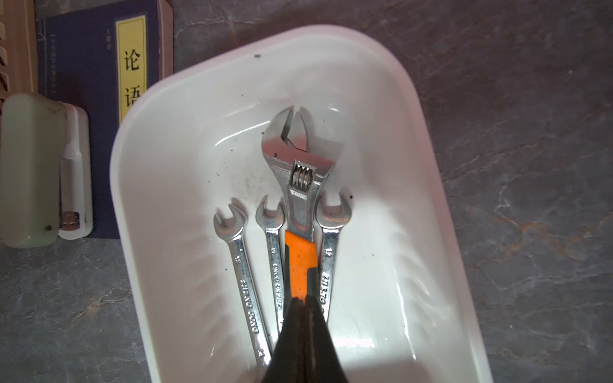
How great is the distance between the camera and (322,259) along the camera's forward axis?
16.7 cm

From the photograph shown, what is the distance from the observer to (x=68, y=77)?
0.630ft

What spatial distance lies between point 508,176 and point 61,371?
0.418 metres

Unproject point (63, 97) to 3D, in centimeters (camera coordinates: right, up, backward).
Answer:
(-21.6, 7.8, -19.3)

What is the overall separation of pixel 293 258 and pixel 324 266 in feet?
0.088

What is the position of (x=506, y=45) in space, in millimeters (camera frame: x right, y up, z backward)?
(144, 95, -152)

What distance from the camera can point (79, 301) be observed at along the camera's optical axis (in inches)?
7.99

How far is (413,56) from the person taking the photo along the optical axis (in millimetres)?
160

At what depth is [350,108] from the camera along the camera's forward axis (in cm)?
15.9

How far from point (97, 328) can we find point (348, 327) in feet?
0.758

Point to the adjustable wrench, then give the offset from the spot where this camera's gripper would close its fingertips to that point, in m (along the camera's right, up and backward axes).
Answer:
(299, 185), offset (-0.003, 0.054, -0.064)

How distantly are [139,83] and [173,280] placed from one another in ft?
0.496

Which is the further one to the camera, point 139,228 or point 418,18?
point 418,18

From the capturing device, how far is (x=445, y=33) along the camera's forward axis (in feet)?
0.515

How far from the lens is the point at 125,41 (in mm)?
180

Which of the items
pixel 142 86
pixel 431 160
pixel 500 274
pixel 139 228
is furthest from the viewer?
pixel 142 86

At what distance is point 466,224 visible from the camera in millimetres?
156

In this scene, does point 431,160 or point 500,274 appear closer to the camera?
point 431,160
